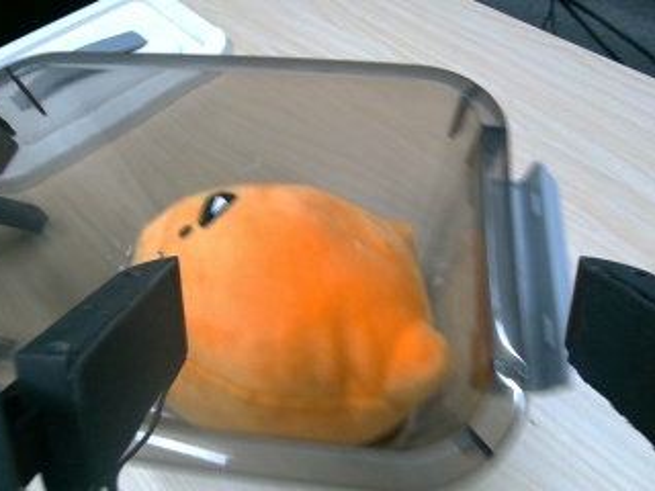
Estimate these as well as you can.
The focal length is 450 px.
Query: How much distance lies between the spot at (64, 121) and the white container lid seen at (109, 39), point to point? Roughly is fine.
Result: 22 cm
Query: Which lies at a shorter distance from the camera: the round orange plush toy seen at (293, 307) or the spot at (314, 46)?
Result: the round orange plush toy seen at (293, 307)
Query: Work out how far the white container lid seen at (109, 39) is from the camera's viewpoint. Roughly is fine.
Result: 41 cm
Query: Tell me whether the spot at (64, 121) is closer to the camera than the spot at (7, 207). True or false?
Result: true
Query: Which lies at a shorter distance from the camera: the spot at (533, 416) or the spot at (633, 176)?
Result: the spot at (533, 416)
Query: Along the viewing direction, how far away is the spot at (608, 109)? Roughly is fine.
Result: 35 cm
